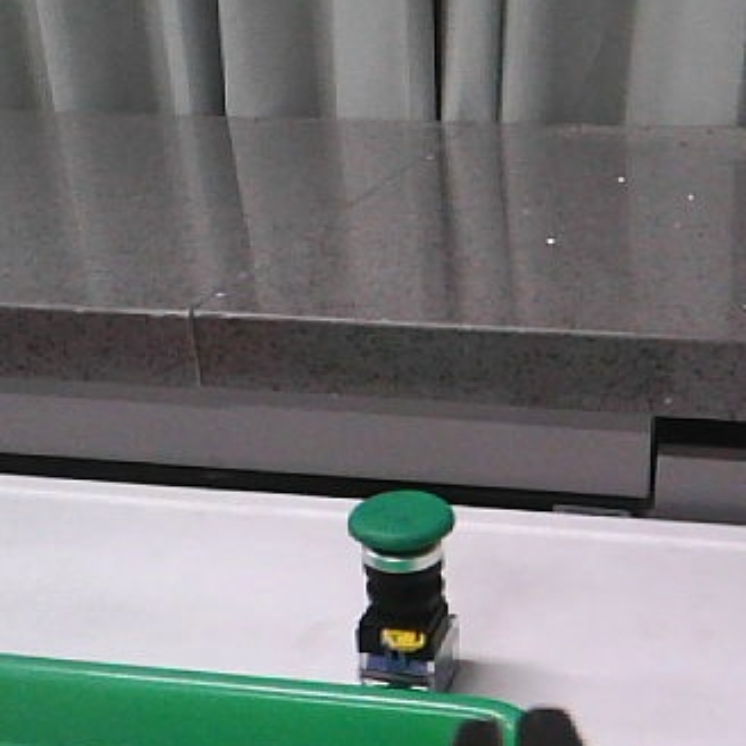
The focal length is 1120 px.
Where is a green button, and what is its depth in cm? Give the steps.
Position in the image: (401, 521)
Endpoints: (349, 523), (453, 523)
Size in the image = 453 - 349 = 104 px
True size ≈ 3.7 cm
Distance = focal length · true size / size in the image = 1120 · 3.7 / 104 = 39.8 cm
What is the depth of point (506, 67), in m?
1.01
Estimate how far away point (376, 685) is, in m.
0.41
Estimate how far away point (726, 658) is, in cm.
45.1
